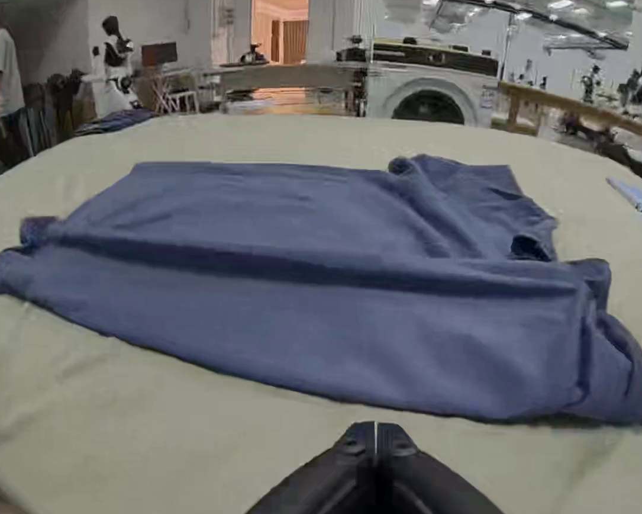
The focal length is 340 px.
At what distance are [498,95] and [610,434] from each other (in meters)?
1.560

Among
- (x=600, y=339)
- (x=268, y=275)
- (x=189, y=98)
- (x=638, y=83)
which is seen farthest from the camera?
(x=189, y=98)

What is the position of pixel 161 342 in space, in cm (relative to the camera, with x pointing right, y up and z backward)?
(-11.1, -5.6, -21.2)

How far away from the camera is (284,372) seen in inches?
7.51

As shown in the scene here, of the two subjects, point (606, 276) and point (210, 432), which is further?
point (606, 276)

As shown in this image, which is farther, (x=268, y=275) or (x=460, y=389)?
(x=268, y=275)

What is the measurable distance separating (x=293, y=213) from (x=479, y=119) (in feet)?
4.508

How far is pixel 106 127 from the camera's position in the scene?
3.171 feet

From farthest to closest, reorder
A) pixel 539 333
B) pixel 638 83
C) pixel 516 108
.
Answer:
1. pixel 638 83
2. pixel 516 108
3. pixel 539 333

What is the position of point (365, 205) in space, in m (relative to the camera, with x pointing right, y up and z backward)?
(0.049, 0.058, -0.372)

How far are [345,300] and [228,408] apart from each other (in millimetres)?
115

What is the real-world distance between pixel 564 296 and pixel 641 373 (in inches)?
3.22

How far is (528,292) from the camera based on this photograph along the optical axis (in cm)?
21.3

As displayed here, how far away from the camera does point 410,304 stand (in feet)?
0.775

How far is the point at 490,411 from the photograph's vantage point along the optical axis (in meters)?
0.157

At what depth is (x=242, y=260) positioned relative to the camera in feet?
0.891

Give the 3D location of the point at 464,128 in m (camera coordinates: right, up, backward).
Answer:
(0.437, 0.415, -0.948)

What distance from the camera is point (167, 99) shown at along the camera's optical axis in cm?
412.0

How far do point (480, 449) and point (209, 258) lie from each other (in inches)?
9.61

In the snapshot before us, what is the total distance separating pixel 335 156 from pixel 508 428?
0.525 meters

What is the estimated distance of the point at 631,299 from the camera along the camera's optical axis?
23.3 centimetres

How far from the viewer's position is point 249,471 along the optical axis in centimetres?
14.2

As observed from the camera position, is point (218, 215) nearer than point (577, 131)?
Yes
